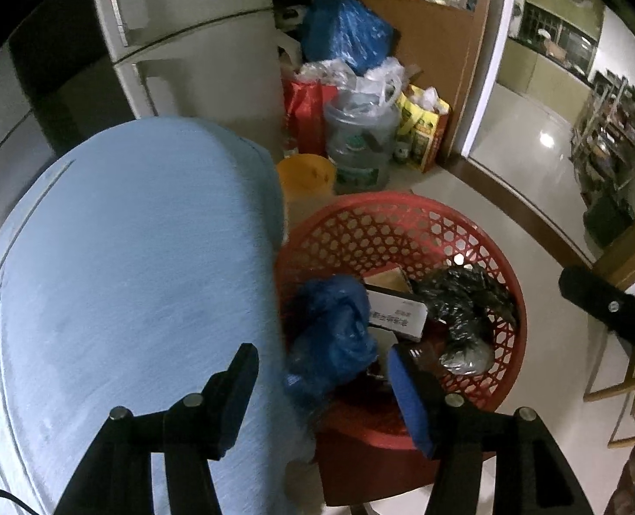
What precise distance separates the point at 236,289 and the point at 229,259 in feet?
0.081

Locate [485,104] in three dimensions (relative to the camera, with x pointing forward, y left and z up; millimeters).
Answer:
(950, -805, 768)

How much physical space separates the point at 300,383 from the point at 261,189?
17.4 cm

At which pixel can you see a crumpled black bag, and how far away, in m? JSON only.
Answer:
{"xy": [465, 306], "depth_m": 0.228}

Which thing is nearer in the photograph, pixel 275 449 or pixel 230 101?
pixel 275 449

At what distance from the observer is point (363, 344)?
0.629 feet

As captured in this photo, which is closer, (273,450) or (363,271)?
(273,450)

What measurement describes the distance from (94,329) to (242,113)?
0.877 meters

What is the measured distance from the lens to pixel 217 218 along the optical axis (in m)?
0.200

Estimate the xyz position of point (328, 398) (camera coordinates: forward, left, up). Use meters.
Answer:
(0.169, -0.008, -0.099)

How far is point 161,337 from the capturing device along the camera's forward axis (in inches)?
5.86

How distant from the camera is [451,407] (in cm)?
6.5

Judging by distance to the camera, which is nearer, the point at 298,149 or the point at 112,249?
the point at 112,249

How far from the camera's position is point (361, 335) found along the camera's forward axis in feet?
0.655

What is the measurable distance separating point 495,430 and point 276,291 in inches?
5.73

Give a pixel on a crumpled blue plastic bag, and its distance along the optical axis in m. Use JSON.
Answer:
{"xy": [333, 330], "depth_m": 0.188}

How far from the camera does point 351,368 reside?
0.175m

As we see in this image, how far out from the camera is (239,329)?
0.495 feet

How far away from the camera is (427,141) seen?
0.993 metres

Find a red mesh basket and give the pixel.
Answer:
(408,202)

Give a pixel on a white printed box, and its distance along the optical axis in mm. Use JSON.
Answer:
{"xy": [398, 319], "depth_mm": 257}
